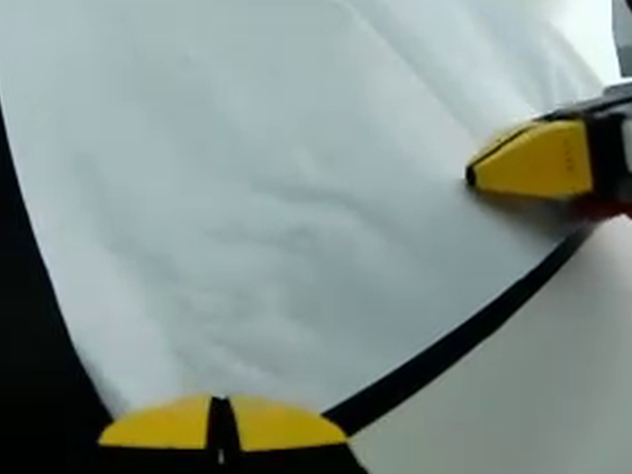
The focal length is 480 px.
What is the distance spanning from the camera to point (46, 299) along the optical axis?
123 mm

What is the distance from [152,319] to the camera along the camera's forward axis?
130mm

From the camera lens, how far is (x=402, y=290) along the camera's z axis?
0.161 metres

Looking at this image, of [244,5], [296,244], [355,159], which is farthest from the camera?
[244,5]

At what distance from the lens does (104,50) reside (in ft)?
0.583

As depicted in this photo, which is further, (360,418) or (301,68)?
(301,68)

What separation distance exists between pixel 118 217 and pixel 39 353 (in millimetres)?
51

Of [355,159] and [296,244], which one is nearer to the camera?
[296,244]

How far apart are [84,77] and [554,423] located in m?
0.233

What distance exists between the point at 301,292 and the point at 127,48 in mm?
129

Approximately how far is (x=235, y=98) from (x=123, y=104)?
45mm

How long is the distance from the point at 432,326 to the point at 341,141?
0.262 ft

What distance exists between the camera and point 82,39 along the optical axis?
17.8 cm

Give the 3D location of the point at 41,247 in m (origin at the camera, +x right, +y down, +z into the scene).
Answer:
(-0.083, 0.005, 0.128)

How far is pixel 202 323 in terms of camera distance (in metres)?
0.134

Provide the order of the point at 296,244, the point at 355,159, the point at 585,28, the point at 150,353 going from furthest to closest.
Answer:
the point at 585,28, the point at 355,159, the point at 296,244, the point at 150,353

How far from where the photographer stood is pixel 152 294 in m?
0.134

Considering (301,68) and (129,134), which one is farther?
(301,68)

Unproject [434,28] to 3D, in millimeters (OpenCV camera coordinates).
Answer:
(75, -121, 260)

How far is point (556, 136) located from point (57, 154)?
7.32 inches

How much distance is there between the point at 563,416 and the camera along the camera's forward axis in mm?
163

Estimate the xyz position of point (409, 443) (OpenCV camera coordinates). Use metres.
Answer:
(0.032, 0.065, 0.140)

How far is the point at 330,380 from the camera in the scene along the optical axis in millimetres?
139
